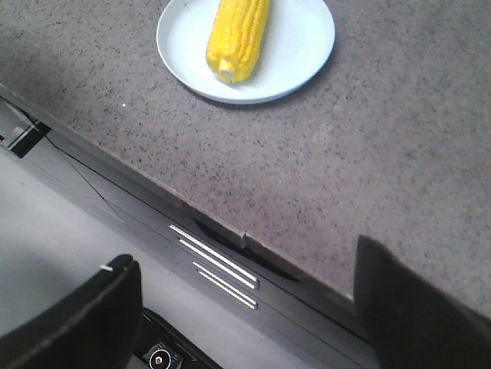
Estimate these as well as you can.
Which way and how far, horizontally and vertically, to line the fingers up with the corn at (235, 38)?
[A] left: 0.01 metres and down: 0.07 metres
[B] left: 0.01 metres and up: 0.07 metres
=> B
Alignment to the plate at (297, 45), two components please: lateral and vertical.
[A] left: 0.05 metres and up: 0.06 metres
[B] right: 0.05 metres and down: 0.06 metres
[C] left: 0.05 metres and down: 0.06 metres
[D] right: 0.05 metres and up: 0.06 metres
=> D
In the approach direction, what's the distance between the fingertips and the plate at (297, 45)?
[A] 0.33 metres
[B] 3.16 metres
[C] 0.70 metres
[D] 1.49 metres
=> A
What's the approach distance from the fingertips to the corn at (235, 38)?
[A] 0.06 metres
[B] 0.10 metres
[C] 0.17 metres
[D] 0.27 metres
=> D
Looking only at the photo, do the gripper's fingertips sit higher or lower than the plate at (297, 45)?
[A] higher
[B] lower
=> B
